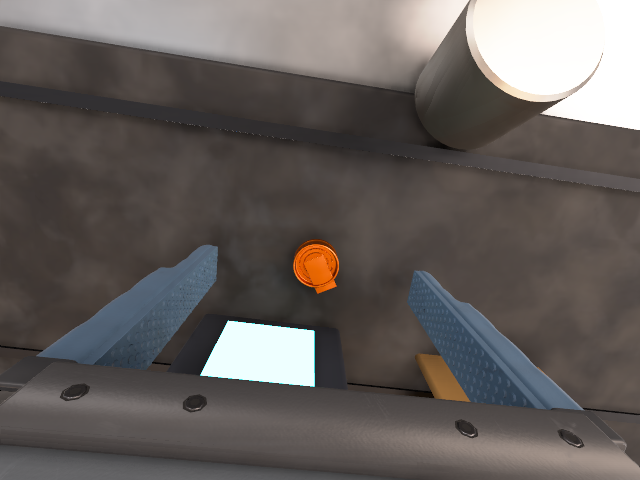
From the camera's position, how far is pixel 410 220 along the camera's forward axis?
0.686ft

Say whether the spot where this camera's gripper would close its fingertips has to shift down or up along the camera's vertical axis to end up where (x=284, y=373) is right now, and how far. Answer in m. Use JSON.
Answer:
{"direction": "down", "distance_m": 0.051}

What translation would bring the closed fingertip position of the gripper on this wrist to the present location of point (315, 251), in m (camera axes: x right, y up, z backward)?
(0.000, 0.016, 0.006)

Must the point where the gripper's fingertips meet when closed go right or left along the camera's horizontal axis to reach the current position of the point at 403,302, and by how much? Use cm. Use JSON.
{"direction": "right", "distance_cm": 6.3}

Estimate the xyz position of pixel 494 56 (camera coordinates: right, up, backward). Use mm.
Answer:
(72, 76, -128)

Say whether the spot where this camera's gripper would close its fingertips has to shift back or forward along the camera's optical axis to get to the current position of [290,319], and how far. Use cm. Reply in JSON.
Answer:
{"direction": "forward", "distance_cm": 2.0}

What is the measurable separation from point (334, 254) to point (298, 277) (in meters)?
0.03

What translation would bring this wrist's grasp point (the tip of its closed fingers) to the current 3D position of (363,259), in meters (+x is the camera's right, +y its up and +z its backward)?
(0.033, 0.010, -0.009)

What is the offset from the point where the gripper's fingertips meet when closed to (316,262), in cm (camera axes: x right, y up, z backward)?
(0.1, 0.9, 0.6)

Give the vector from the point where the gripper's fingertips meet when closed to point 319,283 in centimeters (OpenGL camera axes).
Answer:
(0.3, -0.5, 0.2)

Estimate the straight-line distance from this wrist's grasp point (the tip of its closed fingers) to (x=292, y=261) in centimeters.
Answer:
2.0

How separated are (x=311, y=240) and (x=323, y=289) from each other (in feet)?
0.11

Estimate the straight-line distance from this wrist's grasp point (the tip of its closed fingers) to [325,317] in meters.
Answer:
0.04

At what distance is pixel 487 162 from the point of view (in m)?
0.20

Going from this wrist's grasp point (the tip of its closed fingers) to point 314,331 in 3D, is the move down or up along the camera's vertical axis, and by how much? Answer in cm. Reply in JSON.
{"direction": "down", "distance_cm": 4.2}

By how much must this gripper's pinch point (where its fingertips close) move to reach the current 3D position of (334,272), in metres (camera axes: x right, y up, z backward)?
(0.013, 0.002, 0.002)

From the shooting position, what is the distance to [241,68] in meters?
0.18

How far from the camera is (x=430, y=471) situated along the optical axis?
0.06 metres

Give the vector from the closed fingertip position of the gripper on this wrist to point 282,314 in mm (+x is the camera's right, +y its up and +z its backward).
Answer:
(-24, -31, -19)

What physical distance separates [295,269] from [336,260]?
0.03 meters
